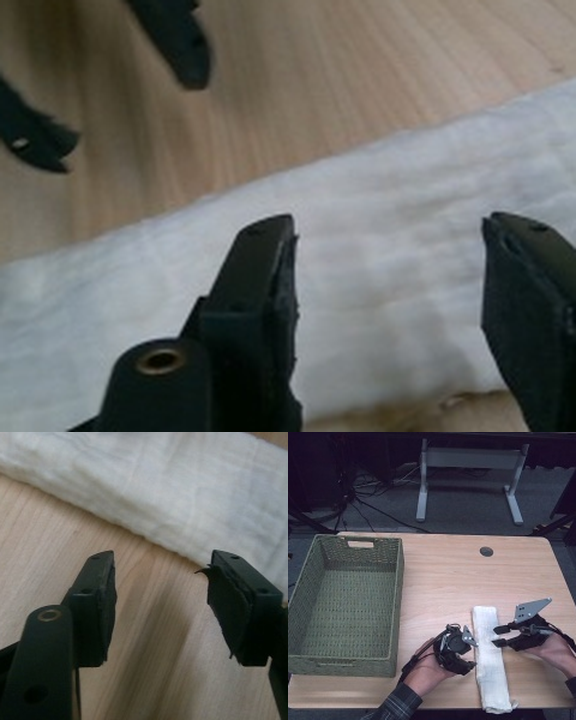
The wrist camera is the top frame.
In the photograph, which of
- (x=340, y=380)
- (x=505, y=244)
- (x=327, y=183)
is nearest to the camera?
(x=505, y=244)

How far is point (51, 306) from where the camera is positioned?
16.1cm

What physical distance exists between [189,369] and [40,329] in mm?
107

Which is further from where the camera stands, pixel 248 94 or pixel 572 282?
pixel 248 94

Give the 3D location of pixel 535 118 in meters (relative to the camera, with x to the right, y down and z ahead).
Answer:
(0.071, -0.028, 0.160)

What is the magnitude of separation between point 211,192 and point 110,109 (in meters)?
0.048

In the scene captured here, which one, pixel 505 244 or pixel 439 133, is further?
pixel 439 133

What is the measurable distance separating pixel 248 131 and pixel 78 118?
0.056 meters

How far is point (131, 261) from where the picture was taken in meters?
0.162

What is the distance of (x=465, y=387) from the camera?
131 millimetres

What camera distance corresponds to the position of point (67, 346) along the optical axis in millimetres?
155

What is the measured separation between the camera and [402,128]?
0.167m

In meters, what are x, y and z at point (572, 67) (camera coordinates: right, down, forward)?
(0.085, -0.045, 0.166)

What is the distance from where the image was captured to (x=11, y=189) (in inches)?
7.12

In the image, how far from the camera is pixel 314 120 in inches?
6.81

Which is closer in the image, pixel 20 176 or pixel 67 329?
pixel 67 329

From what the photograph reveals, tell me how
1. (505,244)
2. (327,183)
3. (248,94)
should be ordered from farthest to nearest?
(248,94) > (327,183) > (505,244)

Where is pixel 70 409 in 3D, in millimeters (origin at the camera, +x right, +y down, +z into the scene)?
(-53, 48, 146)

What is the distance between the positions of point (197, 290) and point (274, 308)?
0.081 m

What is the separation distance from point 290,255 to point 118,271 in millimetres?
81

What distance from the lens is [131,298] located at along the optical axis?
15.7 cm

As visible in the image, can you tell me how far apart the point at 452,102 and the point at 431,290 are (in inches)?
2.35

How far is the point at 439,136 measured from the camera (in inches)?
6.42
